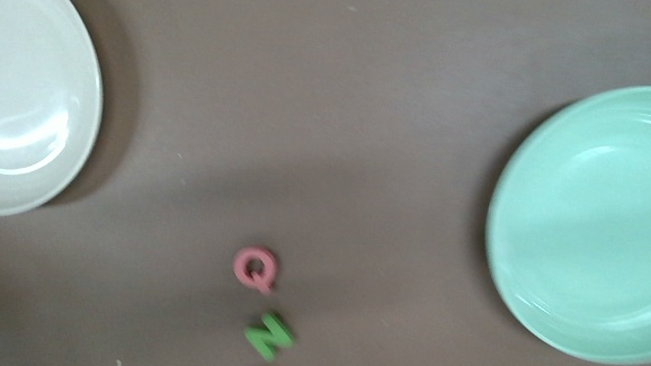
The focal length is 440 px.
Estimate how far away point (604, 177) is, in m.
0.319
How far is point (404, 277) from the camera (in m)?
0.348
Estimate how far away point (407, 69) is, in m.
0.320
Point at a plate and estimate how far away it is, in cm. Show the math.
Position in the image: (594, 226)
Edge pixels: (593, 97), (593, 360)
Size in pixels = 360 - 97 = 263 px
Real size ≈ 19.1 cm
Distance from the camera = focal length · real size / size in pixels = 440 · 19.1 / 263 = 32.0 cm
